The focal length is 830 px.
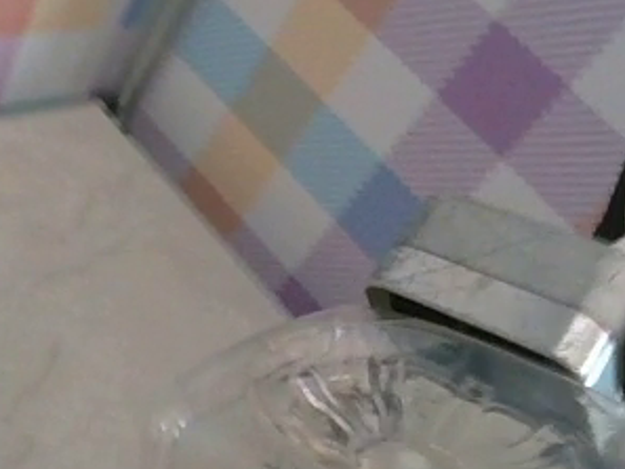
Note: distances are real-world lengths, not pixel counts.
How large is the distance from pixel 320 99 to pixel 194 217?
0.18m

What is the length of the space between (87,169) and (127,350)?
0.731ft

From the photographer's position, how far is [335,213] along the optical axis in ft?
2.87

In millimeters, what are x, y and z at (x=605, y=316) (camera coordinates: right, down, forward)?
(44, 13, 126)

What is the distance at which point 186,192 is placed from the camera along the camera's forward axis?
98.1 cm

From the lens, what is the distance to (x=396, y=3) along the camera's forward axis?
2.570ft

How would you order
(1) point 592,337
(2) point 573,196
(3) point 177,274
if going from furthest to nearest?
(3) point 177,274 → (2) point 573,196 → (1) point 592,337

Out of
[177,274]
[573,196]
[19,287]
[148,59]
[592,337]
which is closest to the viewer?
[592,337]

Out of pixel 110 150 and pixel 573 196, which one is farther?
pixel 110 150

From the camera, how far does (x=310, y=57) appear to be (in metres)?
0.85

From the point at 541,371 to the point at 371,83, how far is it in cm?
71.2

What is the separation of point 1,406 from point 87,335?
0.351ft

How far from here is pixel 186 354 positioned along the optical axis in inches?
28.86

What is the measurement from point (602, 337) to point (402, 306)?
32 mm

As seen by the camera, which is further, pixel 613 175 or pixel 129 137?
pixel 129 137

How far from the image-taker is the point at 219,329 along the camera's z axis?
77.9cm

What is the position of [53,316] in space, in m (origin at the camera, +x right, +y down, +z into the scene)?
(-0.216, 0.069, 0.682)

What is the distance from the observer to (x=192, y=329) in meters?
0.76

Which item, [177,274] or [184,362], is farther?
[177,274]

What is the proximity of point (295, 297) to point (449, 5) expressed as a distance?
0.36 meters

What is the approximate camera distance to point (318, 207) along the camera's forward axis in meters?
0.88

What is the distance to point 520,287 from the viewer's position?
0.431ft

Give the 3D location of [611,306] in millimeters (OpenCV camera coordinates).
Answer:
(45, 11, 126)
